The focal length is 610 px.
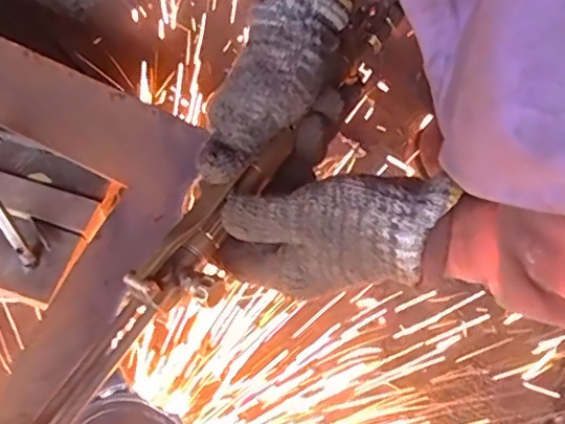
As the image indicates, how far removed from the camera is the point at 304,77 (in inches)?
15.77

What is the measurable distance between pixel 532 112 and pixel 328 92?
0.703 ft

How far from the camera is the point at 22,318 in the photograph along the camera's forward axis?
0.479 m

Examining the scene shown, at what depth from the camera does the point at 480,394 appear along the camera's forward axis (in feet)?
1.500

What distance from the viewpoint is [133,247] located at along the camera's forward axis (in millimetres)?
460

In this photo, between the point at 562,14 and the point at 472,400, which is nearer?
the point at 562,14

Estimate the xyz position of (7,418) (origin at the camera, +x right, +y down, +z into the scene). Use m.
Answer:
(-0.188, 0.141, 0.401)

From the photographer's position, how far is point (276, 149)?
1.385 feet

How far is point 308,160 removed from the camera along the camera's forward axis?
0.441m

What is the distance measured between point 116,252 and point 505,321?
307mm

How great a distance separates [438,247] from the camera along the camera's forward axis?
33.8 centimetres

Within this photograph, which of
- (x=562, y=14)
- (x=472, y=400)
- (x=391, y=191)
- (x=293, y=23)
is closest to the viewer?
(x=562, y=14)

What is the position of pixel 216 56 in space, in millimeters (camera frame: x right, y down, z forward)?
(-64, -149, 592)

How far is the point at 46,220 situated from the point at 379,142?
0.296 m

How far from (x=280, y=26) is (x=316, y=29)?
2.3 centimetres

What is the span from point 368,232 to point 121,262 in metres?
0.207

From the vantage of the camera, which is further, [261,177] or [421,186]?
[261,177]

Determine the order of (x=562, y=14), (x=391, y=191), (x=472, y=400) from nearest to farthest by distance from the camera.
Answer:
1. (x=562, y=14)
2. (x=391, y=191)
3. (x=472, y=400)

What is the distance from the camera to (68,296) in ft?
1.432

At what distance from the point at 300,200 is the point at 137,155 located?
187 mm

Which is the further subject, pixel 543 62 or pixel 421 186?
pixel 421 186

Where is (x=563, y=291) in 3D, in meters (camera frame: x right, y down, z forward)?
(0.148, 0.042, 0.326)

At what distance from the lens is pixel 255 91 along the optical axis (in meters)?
0.391
